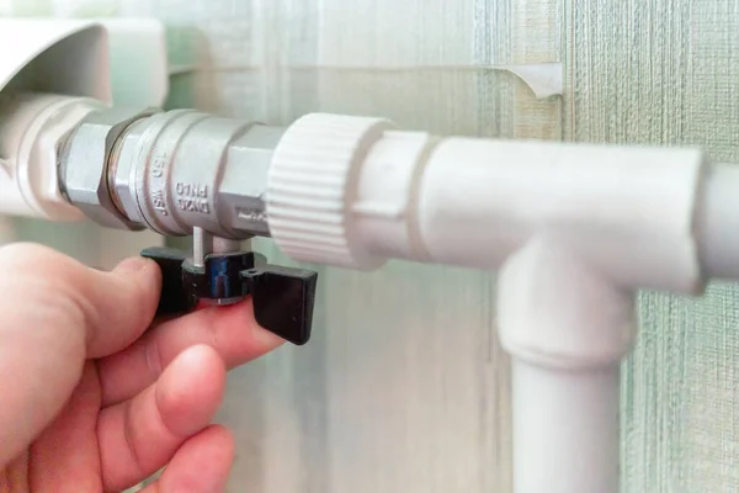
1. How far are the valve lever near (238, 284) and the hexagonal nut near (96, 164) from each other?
about 2.3 in
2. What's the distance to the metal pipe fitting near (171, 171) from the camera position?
about 13.8 in
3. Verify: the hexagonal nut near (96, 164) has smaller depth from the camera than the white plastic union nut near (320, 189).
no
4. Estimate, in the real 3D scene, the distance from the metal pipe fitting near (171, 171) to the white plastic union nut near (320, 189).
about 2.3 in
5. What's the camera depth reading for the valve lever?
about 14.7 in
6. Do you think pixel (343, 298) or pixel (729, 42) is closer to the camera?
pixel (729, 42)
